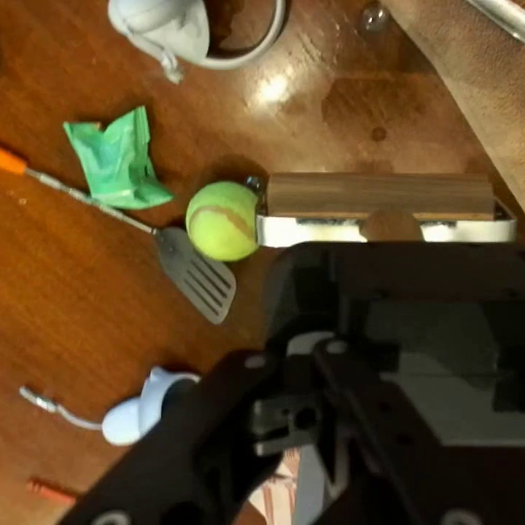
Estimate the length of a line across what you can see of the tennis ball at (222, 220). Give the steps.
True size ≈ 6.1 cm
Endpoints: (222, 181), (222, 260)
Size in pixels = 260 - 181 = 79 px
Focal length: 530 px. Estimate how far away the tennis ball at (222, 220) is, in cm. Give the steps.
Distance from the camera = focal length * true size / size in pixels = 530 * 6.1 / 79 = 40.9 cm
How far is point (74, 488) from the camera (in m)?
0.63
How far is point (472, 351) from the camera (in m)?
0.13
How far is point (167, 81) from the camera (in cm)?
41.2
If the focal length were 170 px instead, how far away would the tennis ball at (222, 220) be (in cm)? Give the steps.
Distance from the camera = focal length * true size / size in pixels = 170 * 6.1 / 79 = 13.1 cm
